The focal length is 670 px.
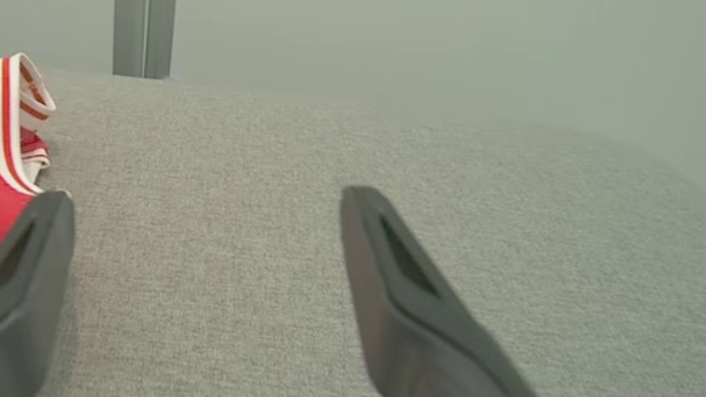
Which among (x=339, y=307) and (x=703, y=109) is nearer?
(x=339, y=307)

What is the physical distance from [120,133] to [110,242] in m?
0.106

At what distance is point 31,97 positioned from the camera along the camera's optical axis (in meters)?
0.321

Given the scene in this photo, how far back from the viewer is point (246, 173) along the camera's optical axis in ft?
1.265

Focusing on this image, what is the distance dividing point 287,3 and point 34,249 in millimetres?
673

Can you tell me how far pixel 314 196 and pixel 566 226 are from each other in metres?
0.148

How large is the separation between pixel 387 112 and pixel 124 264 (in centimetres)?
25.7

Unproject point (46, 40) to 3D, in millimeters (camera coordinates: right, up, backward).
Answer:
(-343, 180, -699)

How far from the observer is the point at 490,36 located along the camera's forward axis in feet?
2.563

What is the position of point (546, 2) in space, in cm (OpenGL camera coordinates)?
(20.0, 21.1, -77.1)

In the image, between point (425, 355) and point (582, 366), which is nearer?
point (425, 355)

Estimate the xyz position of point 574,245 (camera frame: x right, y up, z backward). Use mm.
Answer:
(117, -25, -410)

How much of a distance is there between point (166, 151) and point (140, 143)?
0.017 metres

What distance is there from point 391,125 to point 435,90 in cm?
34.2

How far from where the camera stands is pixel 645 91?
854 mm

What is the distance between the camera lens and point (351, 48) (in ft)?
2.499

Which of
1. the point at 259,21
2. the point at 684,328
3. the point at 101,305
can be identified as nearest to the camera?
the point at 101,305

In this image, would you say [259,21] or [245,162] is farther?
[259,21]

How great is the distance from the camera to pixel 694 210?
1.600 feet

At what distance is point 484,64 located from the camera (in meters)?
0.799

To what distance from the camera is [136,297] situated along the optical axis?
28.1 cm

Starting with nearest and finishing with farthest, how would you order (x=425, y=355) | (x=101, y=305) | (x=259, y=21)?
(x=425, y=355) < (x=101, y=305) < (x=259, y=21)

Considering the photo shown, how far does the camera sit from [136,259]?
11.76 inches
